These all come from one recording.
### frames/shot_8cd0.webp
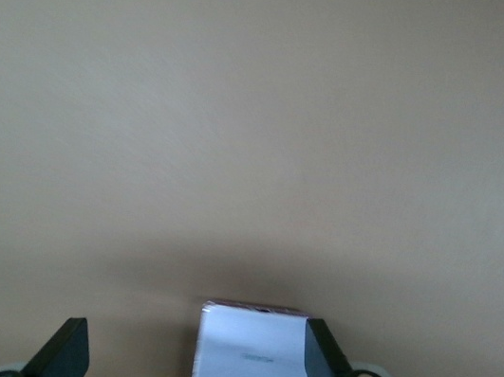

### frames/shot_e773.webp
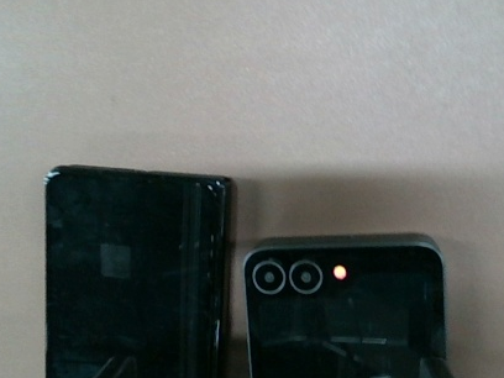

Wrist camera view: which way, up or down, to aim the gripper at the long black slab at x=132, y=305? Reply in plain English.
The answer is up.
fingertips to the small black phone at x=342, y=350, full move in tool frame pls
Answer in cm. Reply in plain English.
2.2 cm to the right, 0.5 cm up and 0.4 cm forward from the fingertips.
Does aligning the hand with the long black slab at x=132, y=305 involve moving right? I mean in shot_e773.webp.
No.
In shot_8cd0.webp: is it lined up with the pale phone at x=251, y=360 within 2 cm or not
No.
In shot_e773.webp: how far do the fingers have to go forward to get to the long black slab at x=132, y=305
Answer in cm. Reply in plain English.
Estimated 1.8 cm.
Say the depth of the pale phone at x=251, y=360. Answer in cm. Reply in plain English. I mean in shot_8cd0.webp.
It's 19.8 cm away.
